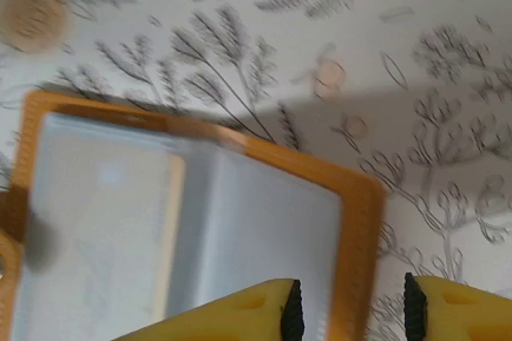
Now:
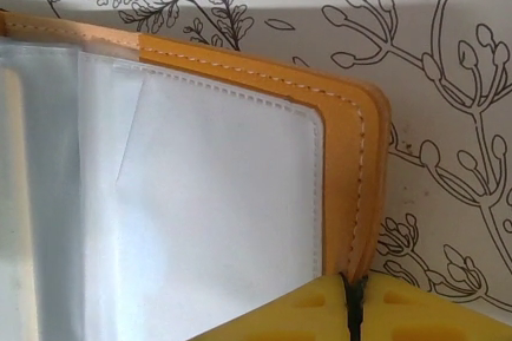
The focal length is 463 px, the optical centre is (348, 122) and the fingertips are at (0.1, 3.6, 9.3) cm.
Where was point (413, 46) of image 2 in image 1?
[412, 191]
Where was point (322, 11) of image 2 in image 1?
[359, 162]
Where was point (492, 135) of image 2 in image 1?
[454, 248]
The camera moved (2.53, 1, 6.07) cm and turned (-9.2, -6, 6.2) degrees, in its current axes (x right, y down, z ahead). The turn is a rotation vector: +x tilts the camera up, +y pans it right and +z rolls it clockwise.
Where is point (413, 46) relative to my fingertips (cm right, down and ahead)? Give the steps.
Same point in image 1: (412, 191)
Lens distortion: small
With the camera's turn undone = (412, 191) rotated by (9.2, 6, -6.2) degrees = (465, 107)
Parallax in y = 107 - 46 = 61 px
Pixels from centre = 107 - 122 = -15 px
Depth = (focal length * move down - pixels from centre * move ahead) / parallax = (463 * 1 - (-15) * 6.07) / 61 = (463 - (-91.05)) / 61 = 554.05 / 61 = 9.1 cm
Right of the camera = (x - centre x) * depth / focal length = (413 - 348) * 9.1 / 463 = 1.3 cm
Down from the camera = (y - centre y) * depth / focal length = (46 - 122) * 9.1 / 463 = -1.5 cm
Offset = (right, down, depth) - fingertips = (1.3, -1.5, 9.1) - (0.1, 3.6, 9.3) = (1.2, -5.1, -0.2) cm
Between the fingers? no
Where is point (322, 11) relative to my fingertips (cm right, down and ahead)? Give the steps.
Same point in image 1: (359, 162)
Lens distortion: small
With the camera's turn undone = (359, 162) rotated by (9.2, 6, -6.2) degrees = (408, 84)
Parallax in x = 408 - 322 = 86 px
Pixels from centre = 408 - 348 = 60 px
Depth = (focal length * move right - pixels from centre * move ahead) / parallax = (463 * 2.53 - 60 * 6.07) / 86 = (1171.39 - 364.2) / 86 = 807.19 / 86 = 9.4 cm
Right of the camera = (x - centre x) * depth / focal length = (322 - 348) * 9.4 / 463 = -0.5 cm
Down from the camera = (y - centre y) * depth / focal length = (11 - 122) * 9.4 / 463 = -2.3 cm
Offset = (right, down, depth) - fingertips = (-0.5, -2.3, 9.4) - (0.1, 3.6, 9.3) = (-0.6, -5.9, 0.1) cm
Between the fingers? no
